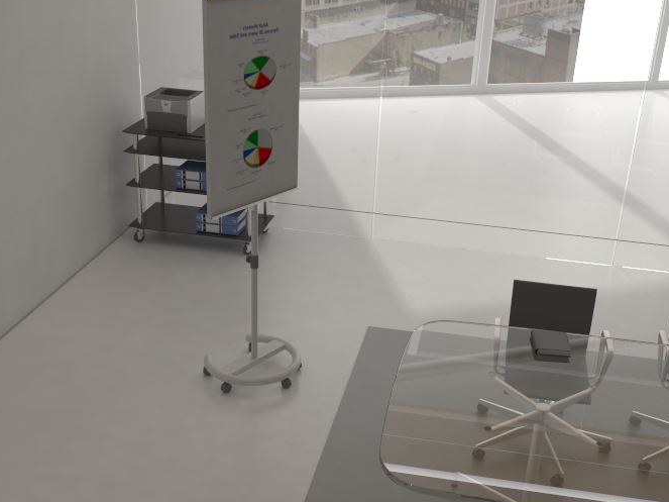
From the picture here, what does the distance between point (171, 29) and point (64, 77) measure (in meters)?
1.21

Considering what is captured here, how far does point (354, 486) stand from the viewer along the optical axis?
13.7ft

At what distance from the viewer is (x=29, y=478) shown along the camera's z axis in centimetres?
419

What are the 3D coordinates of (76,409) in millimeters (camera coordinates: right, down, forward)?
(-1352, 832, 4729)

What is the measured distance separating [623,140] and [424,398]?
3634 millimetres

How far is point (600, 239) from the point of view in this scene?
22.2ft

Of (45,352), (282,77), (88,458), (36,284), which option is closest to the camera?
(88,458)

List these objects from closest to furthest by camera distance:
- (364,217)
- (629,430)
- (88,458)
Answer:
1. (629,430)
2. (88,458)
3. (364,217)

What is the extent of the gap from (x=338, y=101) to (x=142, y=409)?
3.00 meters

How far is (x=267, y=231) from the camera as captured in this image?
7178 mm

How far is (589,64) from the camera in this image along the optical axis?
631 cm

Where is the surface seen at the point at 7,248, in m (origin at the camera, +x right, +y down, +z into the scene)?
(-1.93, -0.01, 5.40)

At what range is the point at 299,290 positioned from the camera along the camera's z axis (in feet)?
20.3

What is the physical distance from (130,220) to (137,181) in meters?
0.57

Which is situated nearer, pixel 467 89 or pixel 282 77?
pixel 282 77

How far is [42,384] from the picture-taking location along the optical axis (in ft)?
16.2

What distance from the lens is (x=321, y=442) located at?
14.8 ft

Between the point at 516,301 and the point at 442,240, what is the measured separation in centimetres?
251

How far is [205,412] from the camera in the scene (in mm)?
4742

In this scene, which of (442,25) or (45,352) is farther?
(442,25)

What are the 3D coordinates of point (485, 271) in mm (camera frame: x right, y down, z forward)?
(1129, 150, 6626)

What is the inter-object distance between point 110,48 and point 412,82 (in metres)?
2.16

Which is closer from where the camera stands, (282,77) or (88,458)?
(88,458)
